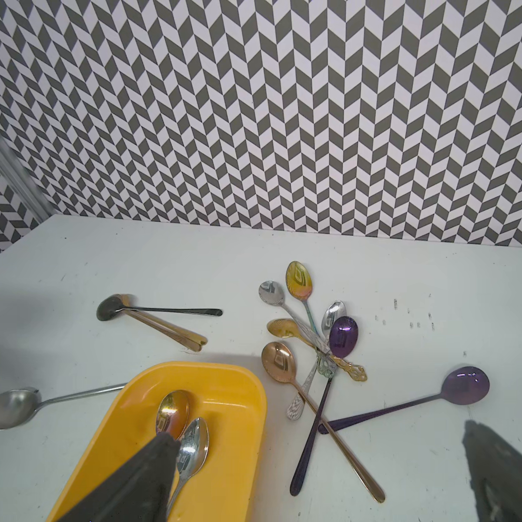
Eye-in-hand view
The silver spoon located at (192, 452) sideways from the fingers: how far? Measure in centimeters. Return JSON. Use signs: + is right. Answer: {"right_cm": -11.5}
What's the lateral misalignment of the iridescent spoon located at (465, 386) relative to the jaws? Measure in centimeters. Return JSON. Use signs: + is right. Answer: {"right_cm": 19.7}
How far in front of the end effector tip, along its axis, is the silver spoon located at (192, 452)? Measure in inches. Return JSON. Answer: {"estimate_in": 5.1}
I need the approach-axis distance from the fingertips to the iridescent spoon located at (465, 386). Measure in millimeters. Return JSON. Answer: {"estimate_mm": 200}
